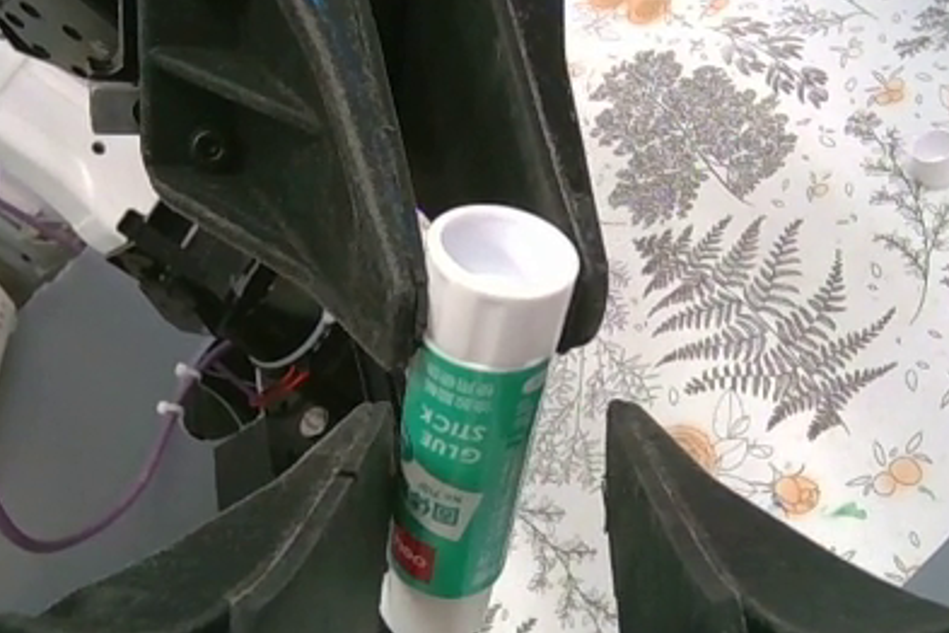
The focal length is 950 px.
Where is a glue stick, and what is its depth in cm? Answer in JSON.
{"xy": [503, 266], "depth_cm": 11.8}
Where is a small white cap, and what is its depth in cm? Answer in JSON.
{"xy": [435, 626], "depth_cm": 15.2}
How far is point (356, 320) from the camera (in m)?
0.128
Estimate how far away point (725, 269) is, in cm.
47.4
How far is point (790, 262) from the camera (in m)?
0.457
